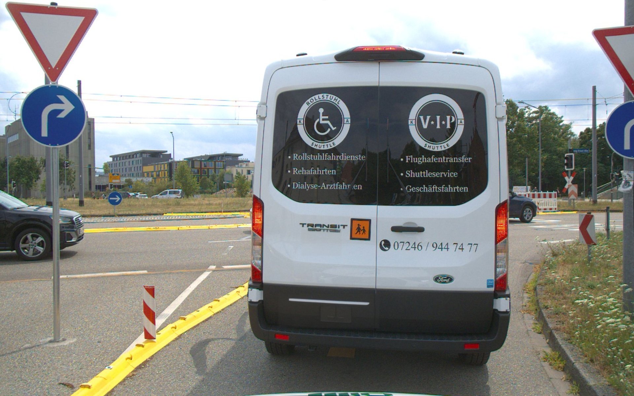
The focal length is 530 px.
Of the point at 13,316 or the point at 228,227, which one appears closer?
the point at 13,316

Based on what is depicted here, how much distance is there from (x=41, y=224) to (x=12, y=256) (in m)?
0.81

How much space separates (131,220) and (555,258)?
16.9 meters

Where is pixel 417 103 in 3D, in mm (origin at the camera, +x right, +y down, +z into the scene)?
(691, -635, 3873)

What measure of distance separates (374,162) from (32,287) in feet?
21.8

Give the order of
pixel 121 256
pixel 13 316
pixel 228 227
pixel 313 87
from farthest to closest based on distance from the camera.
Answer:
1. pixel 228 227
2. pixel 121 256
3. pixel 13 316
4. pixel 313 87

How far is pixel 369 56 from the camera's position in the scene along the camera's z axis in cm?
391

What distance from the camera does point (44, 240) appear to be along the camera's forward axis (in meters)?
11.0

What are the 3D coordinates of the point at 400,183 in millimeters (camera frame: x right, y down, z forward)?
(562, -75, 3851)

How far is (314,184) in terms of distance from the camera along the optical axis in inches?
153

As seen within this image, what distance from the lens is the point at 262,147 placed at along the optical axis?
3.96 meters

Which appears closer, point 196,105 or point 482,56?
point 482,56

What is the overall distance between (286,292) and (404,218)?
0.99 meters

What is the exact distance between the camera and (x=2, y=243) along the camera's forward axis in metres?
10.8

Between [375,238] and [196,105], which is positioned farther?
[196,105]

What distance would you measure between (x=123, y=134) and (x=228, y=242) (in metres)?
8.90

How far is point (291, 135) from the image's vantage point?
12.9ft

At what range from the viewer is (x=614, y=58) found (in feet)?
18.7

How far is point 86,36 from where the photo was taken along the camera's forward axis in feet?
17.5

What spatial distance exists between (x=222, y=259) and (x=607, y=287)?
720 cm

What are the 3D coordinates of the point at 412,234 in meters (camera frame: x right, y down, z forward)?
(0.64, 0.27, 3.77)

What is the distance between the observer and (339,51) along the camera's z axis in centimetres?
399

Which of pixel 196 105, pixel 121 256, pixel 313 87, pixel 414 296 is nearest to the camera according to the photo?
pixel 414 296
